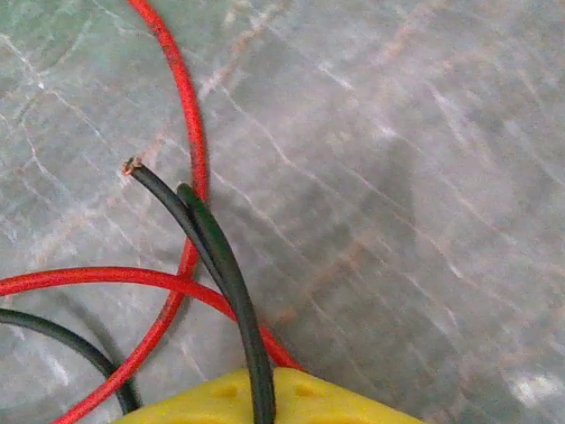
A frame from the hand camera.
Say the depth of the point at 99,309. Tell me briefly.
The point at 99,309 sits 10.4 cm from the camera.
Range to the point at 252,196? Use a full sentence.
The distance from the camera to the point at 252,196 comes out to 9.8 cm.
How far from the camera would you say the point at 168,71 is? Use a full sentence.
Along the camera's viewing axis, the point at 168,71 is 10.0 cm out.
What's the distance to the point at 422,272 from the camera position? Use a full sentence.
From where the picture was taken, the point at 422,272 is about 9.4 cm away.
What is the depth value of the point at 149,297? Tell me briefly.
The depth of the point at 149,297 is 10.2 cm.
